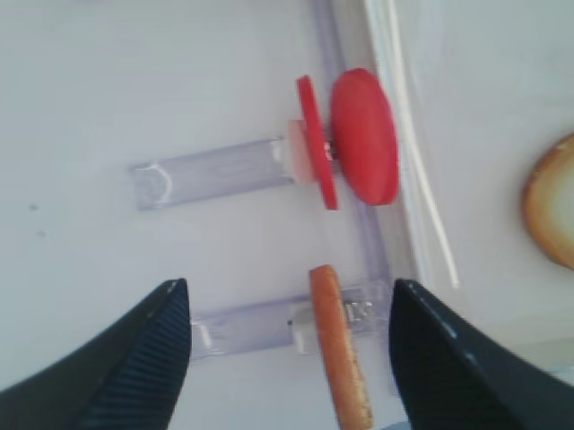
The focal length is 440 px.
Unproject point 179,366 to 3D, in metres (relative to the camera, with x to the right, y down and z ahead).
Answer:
(-0.027, 0.042, 0.109)

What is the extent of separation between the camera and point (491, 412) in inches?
2.59

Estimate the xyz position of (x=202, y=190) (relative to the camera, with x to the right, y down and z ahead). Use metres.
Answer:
(-0.062, -0.004, 0.318)

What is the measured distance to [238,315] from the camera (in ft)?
1.061

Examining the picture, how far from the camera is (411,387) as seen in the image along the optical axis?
0.341ft

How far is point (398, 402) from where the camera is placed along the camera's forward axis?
325 mm

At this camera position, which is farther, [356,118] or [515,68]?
[515,68]

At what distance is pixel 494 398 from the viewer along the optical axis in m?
0.066

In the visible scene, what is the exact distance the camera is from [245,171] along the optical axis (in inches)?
12.41

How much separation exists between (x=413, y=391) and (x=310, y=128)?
0.156 metres

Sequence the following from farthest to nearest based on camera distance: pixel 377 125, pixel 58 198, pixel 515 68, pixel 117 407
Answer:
pixel 58 198, pixel 515 68, pixel 377 125, pixel 117 407

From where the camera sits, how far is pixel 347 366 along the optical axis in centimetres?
22.1

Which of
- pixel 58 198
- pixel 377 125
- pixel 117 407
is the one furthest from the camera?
pixel 58 198

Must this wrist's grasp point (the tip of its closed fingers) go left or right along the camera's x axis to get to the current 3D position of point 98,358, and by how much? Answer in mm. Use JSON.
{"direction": "left", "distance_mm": 34}

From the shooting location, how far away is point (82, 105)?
31.7 centimetres

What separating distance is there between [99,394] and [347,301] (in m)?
0.265

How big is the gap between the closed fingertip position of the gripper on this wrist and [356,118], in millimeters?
141

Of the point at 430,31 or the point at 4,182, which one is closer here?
the point at 430,31

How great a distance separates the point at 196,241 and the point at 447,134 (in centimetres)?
19.3

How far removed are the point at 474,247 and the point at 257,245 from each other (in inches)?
6.06

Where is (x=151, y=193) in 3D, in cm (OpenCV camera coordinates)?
(-10.0, -0.2, 32.0)

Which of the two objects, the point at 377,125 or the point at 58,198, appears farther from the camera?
the point at 58,198

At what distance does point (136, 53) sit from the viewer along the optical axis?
1.025 ft

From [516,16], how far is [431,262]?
175 mm

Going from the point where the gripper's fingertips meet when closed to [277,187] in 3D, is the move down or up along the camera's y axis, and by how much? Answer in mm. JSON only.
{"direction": "up", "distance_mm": 34}

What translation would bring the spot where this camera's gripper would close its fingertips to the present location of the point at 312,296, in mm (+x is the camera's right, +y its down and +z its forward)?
(12, 28, 119)

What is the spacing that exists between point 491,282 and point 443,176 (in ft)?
0.271
